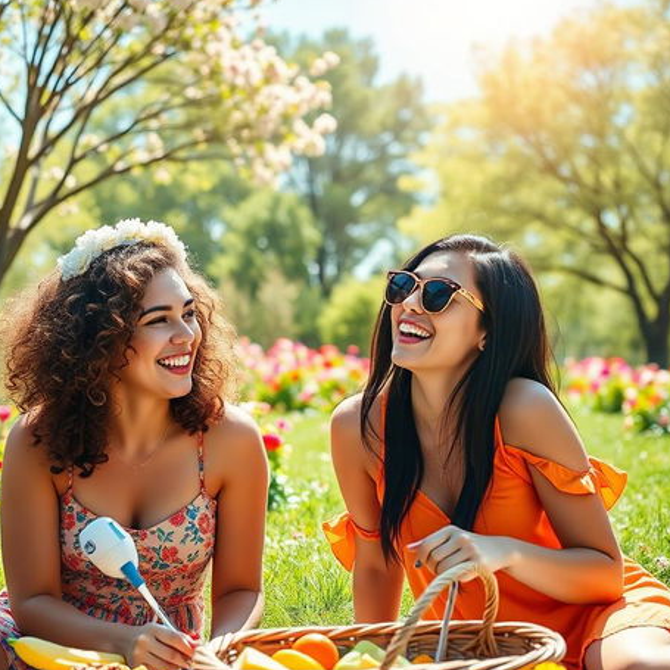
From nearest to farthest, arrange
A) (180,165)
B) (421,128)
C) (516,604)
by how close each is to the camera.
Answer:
(516,604), (180,165), (421,128)

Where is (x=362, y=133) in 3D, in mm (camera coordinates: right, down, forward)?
(967, -7034, 38145)

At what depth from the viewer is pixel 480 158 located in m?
25.0

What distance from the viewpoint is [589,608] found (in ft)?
8.96

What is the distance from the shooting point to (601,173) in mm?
24283

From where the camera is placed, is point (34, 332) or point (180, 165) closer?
point (34, 332)

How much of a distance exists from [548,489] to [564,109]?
2243 centimetres

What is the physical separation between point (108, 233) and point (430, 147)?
23607mm

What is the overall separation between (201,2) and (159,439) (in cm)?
611

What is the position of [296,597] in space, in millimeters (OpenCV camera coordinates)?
(-139, 949, 3897)

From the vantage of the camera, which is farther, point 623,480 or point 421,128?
point 421,128

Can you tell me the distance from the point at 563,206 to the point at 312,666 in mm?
23007

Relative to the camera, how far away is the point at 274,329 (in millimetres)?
26514

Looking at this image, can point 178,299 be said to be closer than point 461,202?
Yes

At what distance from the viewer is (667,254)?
2412 centimetres

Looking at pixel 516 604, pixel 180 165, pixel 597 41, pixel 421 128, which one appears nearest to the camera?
pixel 516 604

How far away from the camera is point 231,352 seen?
3148 mm

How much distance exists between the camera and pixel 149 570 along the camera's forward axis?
2.80 meters

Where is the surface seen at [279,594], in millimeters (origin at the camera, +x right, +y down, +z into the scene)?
(-204, 944, 3918)

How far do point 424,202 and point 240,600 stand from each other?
37046 millimetres

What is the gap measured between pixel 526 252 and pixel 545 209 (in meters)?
1.05

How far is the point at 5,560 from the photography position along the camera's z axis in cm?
275

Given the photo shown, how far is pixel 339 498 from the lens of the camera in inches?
226
